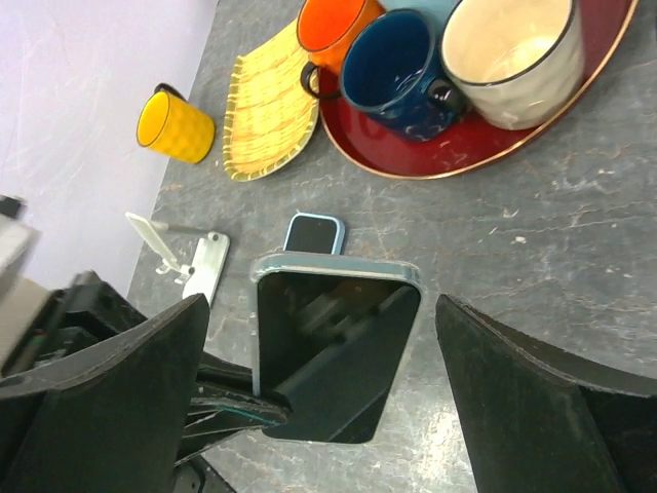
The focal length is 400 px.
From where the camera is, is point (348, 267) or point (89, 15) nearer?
point (348, 267)

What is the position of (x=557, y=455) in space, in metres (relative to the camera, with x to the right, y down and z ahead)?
(0.042, 0.038, 0.072)

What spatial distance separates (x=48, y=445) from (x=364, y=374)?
0.16 meters

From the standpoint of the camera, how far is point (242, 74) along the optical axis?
56.8 cm

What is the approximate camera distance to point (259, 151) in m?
0.53

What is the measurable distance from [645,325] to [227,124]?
0.51 m

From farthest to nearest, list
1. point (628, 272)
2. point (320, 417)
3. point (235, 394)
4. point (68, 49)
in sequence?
point (68, 49)
point (628, 272)
point (320, 417)
point (235, 394)

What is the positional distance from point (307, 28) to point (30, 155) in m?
0.50

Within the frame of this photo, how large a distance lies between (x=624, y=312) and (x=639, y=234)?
5.5cm

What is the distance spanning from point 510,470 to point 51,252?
77.4 centimetres

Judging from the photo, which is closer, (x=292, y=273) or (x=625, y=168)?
(x=292, y=273)

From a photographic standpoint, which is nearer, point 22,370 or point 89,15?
point 22,370

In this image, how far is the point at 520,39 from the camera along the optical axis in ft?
0.89

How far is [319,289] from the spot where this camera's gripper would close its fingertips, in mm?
20

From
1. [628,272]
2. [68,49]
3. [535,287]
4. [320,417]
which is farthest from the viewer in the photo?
[68,49]

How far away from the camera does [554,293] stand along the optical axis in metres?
0.30

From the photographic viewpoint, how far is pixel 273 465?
431 mm

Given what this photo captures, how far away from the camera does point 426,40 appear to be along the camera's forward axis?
330 mm

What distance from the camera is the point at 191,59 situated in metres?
0.77

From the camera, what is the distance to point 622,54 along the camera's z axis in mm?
304

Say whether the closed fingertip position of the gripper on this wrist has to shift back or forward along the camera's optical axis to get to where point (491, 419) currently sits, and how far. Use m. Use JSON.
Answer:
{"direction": "back", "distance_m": 0.049}

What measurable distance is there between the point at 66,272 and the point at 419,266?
0.63m

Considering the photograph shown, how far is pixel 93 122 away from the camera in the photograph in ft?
2.21

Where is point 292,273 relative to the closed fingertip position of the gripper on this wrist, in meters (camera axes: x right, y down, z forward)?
(-0.012, -0.010, 0.014)

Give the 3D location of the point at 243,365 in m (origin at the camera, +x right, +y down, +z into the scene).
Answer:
(-0.101, 0.144, 0.490)

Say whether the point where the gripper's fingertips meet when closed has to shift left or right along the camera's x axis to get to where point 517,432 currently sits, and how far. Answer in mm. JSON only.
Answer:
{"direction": "right", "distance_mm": 43}

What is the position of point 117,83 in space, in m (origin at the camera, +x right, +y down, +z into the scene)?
(-0.362, -0.283, 0.687)
